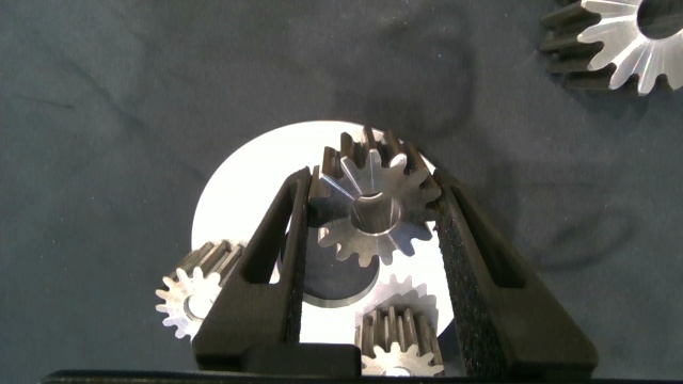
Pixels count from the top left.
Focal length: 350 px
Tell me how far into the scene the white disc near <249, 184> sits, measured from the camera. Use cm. 16.7 cm
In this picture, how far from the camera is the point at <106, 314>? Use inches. 8.1 in
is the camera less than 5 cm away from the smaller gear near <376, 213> no
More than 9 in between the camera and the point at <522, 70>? no
